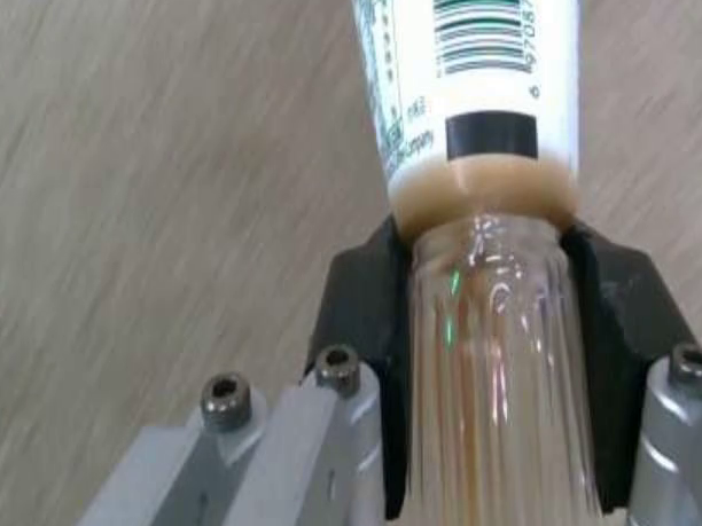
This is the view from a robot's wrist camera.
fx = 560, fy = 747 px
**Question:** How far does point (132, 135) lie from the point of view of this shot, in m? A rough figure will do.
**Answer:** approx. 0.20 metres

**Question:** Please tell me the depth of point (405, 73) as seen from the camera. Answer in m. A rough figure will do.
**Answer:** approx. 0.12 metres

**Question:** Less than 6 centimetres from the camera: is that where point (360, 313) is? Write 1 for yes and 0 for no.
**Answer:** 0

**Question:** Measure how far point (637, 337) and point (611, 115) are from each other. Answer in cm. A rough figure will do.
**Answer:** approx. 13 centimetres

